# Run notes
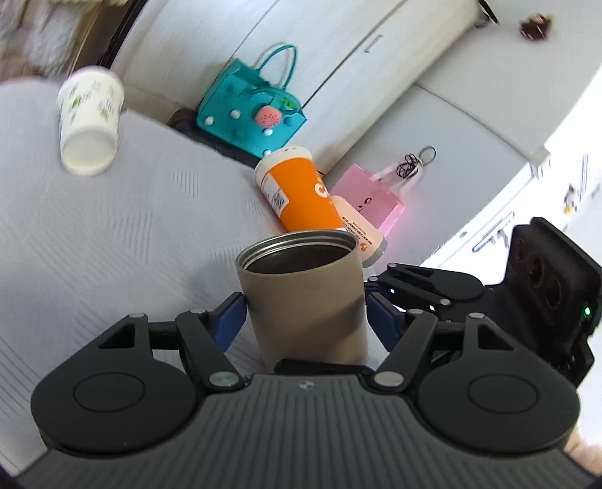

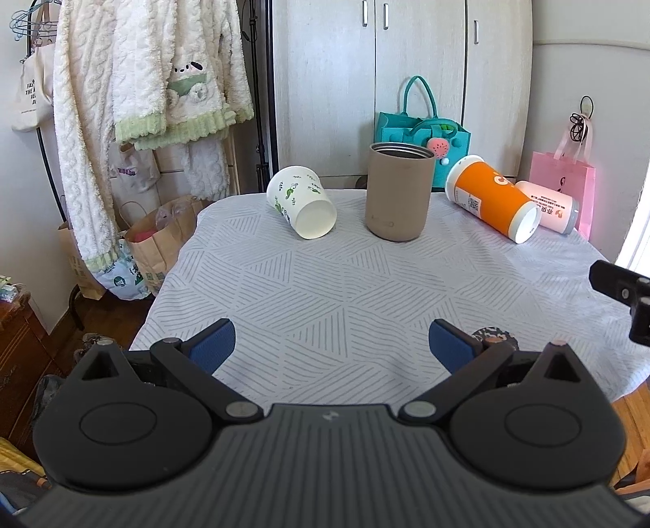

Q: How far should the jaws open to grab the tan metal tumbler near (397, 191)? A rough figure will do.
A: About 7 centimetres.
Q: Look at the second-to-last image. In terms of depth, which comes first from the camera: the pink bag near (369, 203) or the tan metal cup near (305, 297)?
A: The tan metal cup is nearer the lens.
